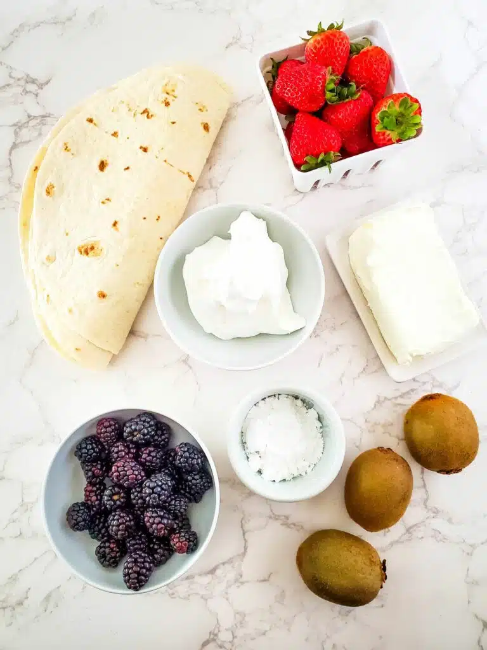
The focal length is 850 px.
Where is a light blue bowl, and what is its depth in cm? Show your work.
Position in the image: (84, 545)
Opposite edges: (42, 503), (215, 524)
Span in the image = √((215 − 42)² + (524 − 503)²) = 174 px
Actual span ≈ 12.3 cm
Distance from the camera = focal length × actual span ÷ span in the image = 850 × 12.3 ÷ 174 = 60.1 cm
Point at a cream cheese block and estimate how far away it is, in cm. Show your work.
Position in the image: (411, 282)
Opposite edges: (381, 213), (441, 351)
Span in the image = √((441 − 381)² + (351 − 213)²) = 150 px
Actual span ≈ 10.8 cm
Distance from the camera = focal length × actual span ÷ span in the image = 850 × 10.8 ÷ 150 = 61.2 cm
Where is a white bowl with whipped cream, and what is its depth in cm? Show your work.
Position in the image: (240, 286)
Opposite edges: (154, 286), (324, 286)
Span in the image = 324 − 154 = 170 px
Actual span ≈ 12.1 cm
Distance from the camera = focal length × actual span ÷ span in the image = 850 × 12.1 ÷ 170 = 60.5 cm
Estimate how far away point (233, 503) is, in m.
0.641
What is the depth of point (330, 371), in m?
0.649
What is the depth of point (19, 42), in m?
0.668
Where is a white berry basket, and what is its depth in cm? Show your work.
Position in the image: (350, 162)
Opposite edges: (319, 186), (356, 25)
Span in the image = √((356 − 319)² + (186 − 25)²) = 165 px
Actual span ≈ 11.9 cm
Distance from the camera = focal length × actual span ÷ span in the image = 850 × 11.9 ÷ 165 = 61.3 cm
